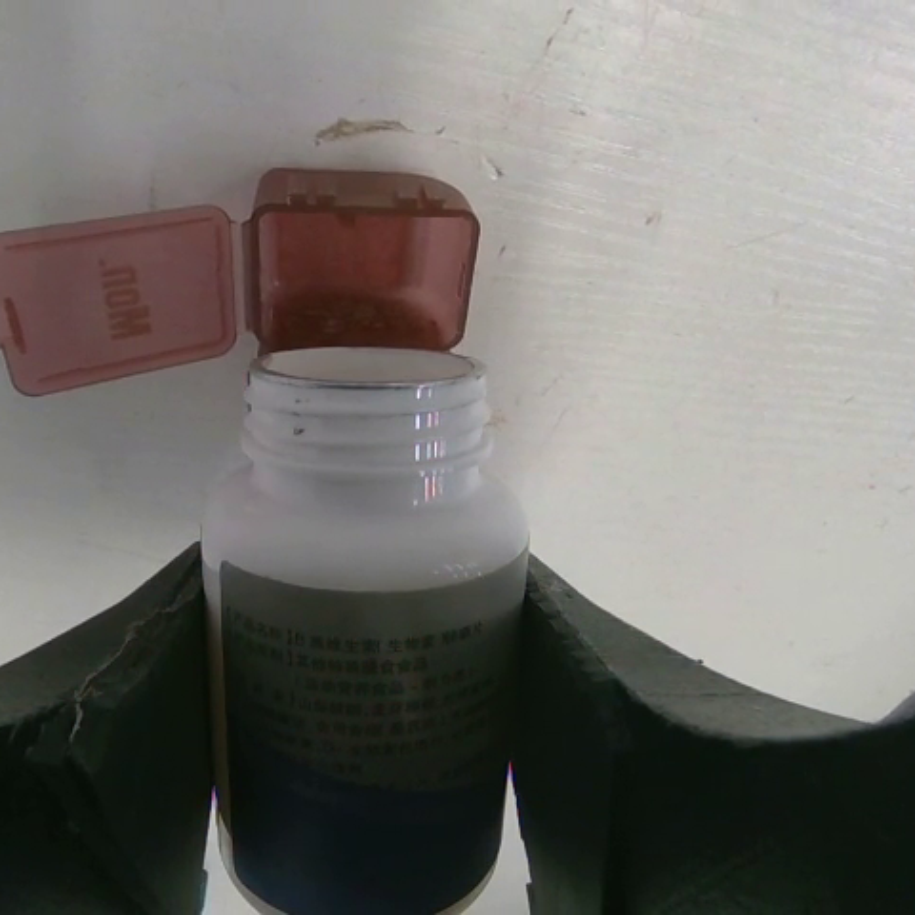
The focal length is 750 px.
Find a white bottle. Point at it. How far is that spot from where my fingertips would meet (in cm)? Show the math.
Where the fingertips would meet: at (365, 556), depth: about 14.9 cm
White bottle: at (366, 553), depth: about 9.6 cm
Forward = object depth - fingertip depth = 9.6 - 14.9 = -5.3 cm
Right of the fingertips: about 0.0 cm
Down from the fingertips: about -0.7 cm
Total distance = sqrt(forward^2 + right^2 + down^2) = sqrt((-5.3)^2 + 0.0^2 + (-0.7)^2) = 5.3 cm
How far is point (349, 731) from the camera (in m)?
0.099
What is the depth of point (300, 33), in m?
0.123
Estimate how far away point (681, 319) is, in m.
0.162
